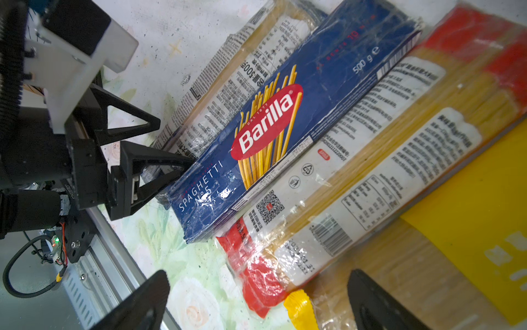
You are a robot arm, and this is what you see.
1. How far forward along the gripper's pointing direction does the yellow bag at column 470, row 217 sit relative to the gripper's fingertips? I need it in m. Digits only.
0.031
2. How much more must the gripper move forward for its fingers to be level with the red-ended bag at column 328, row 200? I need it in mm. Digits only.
61
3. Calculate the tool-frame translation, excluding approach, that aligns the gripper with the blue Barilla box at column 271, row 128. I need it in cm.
right 1.3, then up 4.7
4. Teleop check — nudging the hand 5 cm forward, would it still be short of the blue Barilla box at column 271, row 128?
Yes
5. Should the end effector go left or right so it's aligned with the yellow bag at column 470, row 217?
right
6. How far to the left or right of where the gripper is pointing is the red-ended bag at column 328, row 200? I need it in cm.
right 5.7
